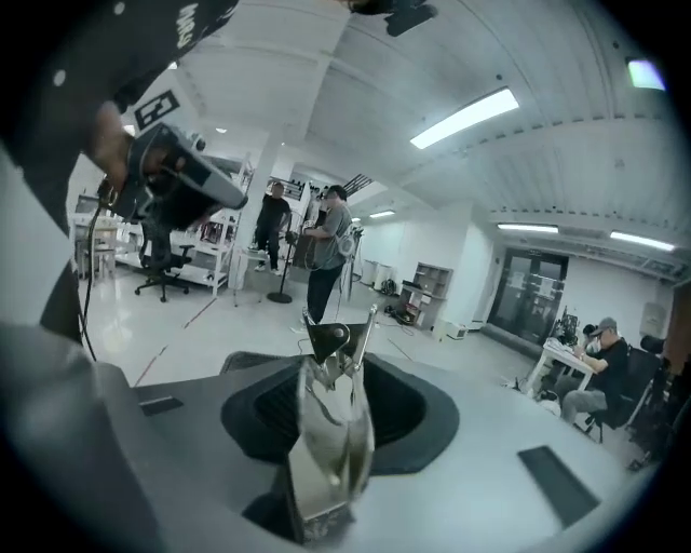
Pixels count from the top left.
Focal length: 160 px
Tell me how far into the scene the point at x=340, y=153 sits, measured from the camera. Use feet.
8.4 feet
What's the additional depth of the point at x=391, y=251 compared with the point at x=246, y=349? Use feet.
11.3 feet
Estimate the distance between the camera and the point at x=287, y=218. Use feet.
9.2 feet
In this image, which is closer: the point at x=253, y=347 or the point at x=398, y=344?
The point at x=253, y=347
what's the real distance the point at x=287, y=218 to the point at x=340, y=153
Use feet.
5.0 feet
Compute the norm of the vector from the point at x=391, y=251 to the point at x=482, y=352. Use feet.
11.3 feet
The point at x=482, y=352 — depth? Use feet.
7.7 feet
